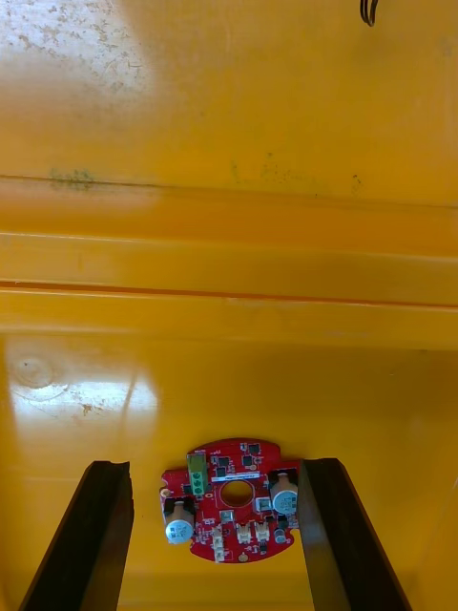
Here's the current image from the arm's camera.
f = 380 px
The point at <113, 391> is at a depth of 8 in.
The point at <275, 249> and the point at <208, 176> differ in depth, and the closer of them is the point at <275, 249>.
The camera is separated from the point at <247, 540> by 9 in.
The point at <201, 274> and the point at <73, 179> differ in depth, and the closer of them is the point at <201, 274>.
The point at <181, 133> has a depth from the camera of 6 in.
